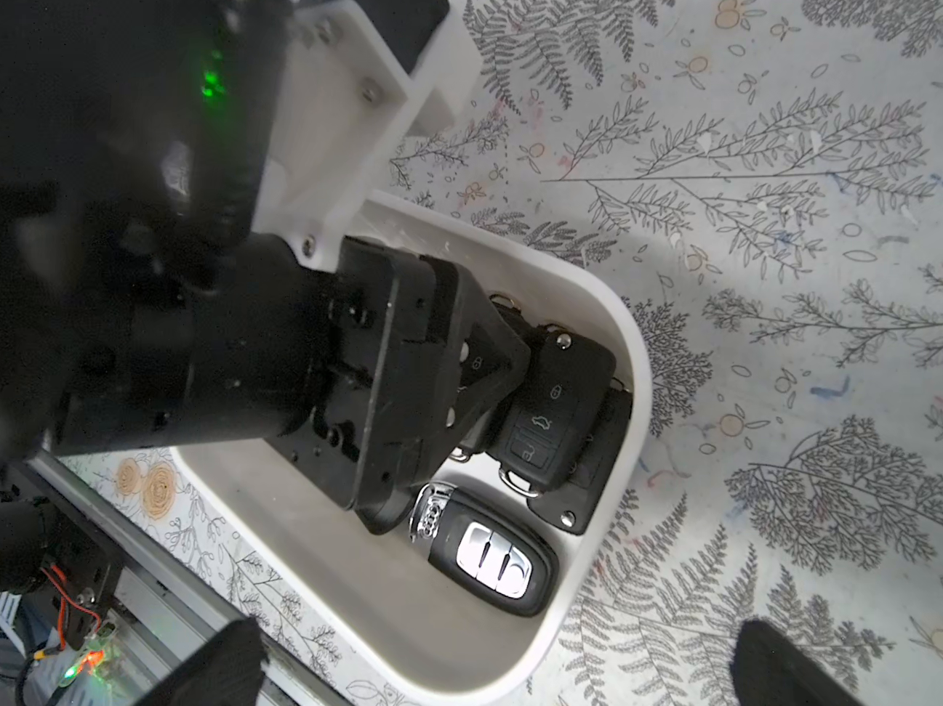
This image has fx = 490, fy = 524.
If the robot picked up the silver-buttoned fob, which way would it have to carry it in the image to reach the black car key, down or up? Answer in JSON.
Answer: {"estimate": "up"}
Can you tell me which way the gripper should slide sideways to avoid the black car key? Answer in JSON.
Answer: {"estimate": "left"}
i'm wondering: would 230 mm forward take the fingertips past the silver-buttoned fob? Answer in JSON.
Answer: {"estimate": true}
